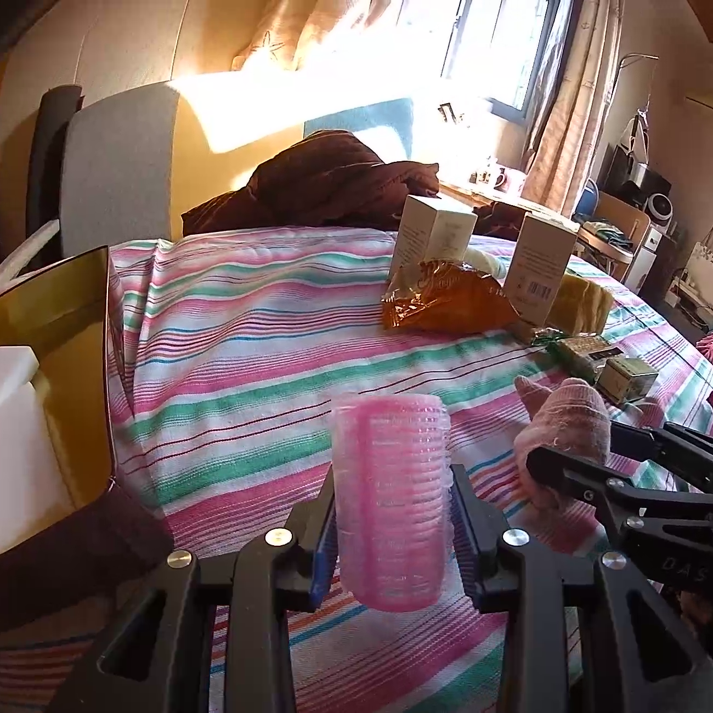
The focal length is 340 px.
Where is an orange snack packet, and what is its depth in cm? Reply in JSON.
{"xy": [435, 295], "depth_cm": 26.2}
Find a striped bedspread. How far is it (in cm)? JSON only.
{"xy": [245, 330], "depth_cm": 21.5}
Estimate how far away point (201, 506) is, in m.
0.123
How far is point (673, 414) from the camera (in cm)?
26.7
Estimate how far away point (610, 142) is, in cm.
149.9
